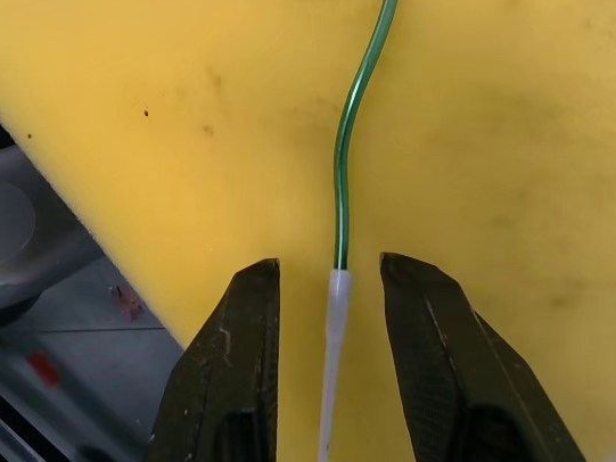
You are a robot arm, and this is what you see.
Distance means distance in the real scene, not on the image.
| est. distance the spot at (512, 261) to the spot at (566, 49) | 4.8 cm. |
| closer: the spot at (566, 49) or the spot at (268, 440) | The spot at (268, 440). |
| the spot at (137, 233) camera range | 10.9 cm. |
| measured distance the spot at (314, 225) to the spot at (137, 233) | 4.4 cm. |
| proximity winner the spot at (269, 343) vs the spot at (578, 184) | The spot at (269, 343). |
